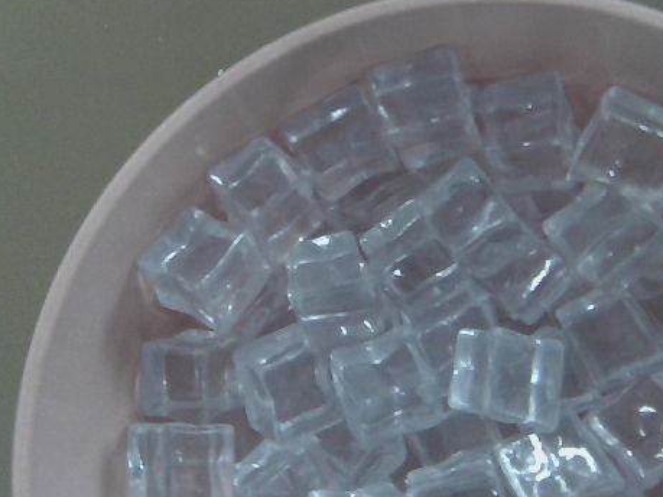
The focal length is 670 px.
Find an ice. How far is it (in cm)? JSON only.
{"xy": [639, 146], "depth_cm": 16.2}
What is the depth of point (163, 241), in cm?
16.7
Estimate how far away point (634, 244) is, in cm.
17.0
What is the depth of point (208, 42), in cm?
23.8
